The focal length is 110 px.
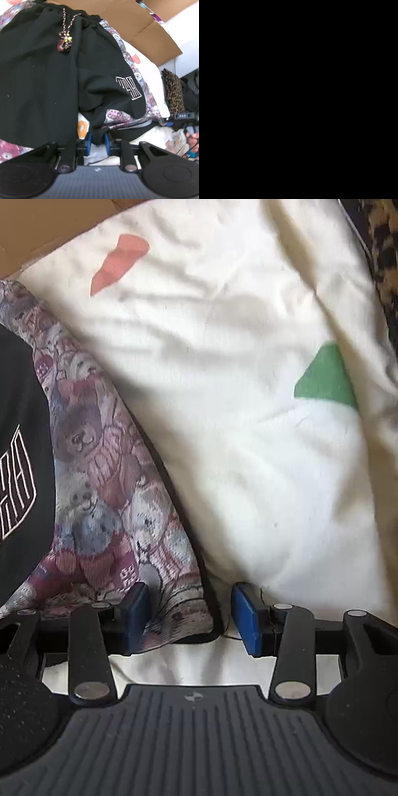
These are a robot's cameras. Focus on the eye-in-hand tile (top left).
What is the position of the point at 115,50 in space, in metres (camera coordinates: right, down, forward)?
(0.060, -0.183, 0.392)

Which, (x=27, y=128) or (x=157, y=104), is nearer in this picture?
(x=27, y=128)

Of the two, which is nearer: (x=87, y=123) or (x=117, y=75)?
(x=87, y=123)

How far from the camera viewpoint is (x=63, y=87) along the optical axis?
20.2 cm

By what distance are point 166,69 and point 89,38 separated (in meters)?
0.473

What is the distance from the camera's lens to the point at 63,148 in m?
0.077

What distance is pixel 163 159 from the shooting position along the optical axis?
5.9 cm

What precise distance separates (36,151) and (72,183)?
4.2 centimetres

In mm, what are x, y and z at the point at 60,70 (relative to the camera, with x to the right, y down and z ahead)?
(-82, -62, 221)

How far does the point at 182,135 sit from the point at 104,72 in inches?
21.64

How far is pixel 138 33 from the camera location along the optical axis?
0.466 m

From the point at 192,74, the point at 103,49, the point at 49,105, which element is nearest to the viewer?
the point at 49,105

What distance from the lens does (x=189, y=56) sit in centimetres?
46.0

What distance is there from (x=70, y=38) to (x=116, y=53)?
0.187 meters

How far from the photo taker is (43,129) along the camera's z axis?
161mm

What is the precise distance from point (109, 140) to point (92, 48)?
295 mm

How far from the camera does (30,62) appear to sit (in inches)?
7.39

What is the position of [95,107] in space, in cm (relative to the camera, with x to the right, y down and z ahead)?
(-0.8, 1.5, 21.7)

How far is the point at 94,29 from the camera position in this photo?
37.4 centimetres

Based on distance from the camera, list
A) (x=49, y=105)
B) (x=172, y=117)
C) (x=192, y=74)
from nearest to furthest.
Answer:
(x=49, y=105), (x=172, y=117), (x=192, y=74)

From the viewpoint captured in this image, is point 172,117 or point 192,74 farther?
point 192,74

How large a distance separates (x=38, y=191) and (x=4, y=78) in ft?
0.678

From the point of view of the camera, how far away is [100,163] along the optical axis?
198 millimetres
